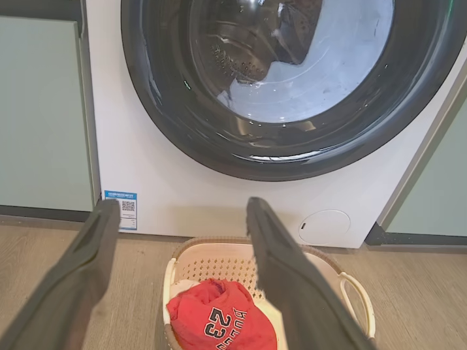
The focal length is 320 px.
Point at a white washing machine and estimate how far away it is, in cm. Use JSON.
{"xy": [280, 50], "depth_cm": 51.2}
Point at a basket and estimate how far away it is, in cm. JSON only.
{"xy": [210, 258], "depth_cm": 58.8}
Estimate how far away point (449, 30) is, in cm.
43.1
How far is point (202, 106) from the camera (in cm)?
54.1
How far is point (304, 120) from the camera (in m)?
0.556
